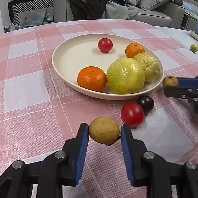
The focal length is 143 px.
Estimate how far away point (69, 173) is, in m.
0.07
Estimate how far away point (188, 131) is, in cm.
17.7
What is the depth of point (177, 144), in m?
0.16
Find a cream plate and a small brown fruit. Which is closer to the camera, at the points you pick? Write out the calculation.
Cream plate: pixel (67, 66), depth ≈ 24.1 cm
Small brown fruit: pixel (104, 133), depth ≈ 10.7 cm
Comparison: 10.7 < 24.1
Answer: small brown fruit
